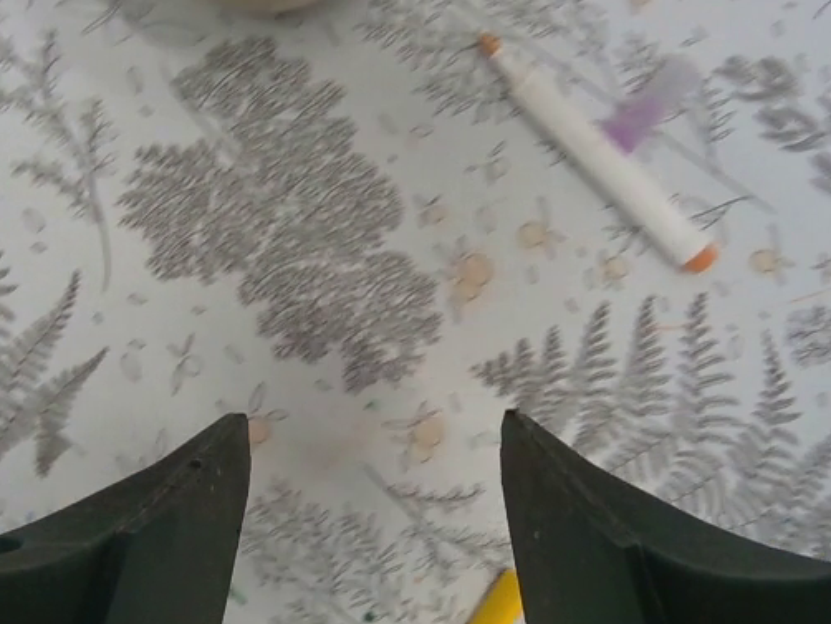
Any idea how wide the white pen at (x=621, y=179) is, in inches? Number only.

0.6

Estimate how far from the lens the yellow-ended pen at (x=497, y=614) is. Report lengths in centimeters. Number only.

23.2

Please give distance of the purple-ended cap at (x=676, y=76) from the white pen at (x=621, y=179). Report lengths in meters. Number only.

0.043

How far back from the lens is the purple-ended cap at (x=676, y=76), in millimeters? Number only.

235

